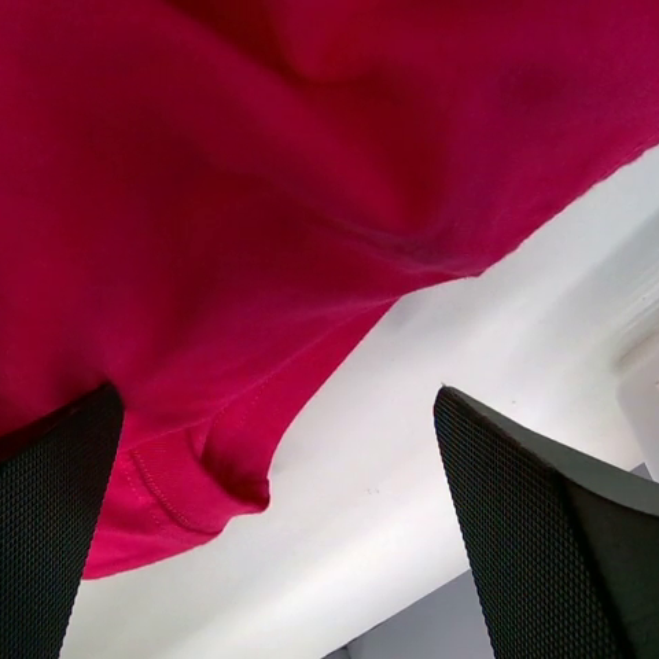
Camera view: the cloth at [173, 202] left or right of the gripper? left
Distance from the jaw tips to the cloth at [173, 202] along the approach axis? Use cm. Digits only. 1.5
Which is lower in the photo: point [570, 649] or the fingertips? point [570, 649]
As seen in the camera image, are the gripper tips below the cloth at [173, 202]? yes
